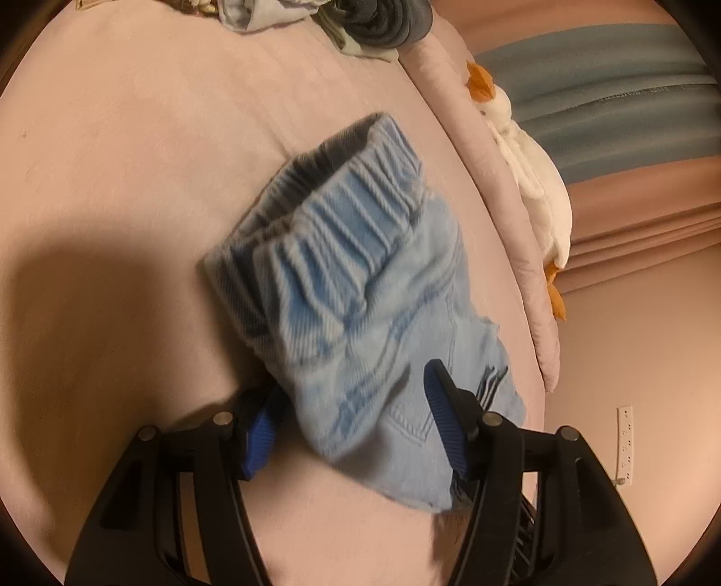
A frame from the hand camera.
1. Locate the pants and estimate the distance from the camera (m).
x=361, y=280, 0.10 m
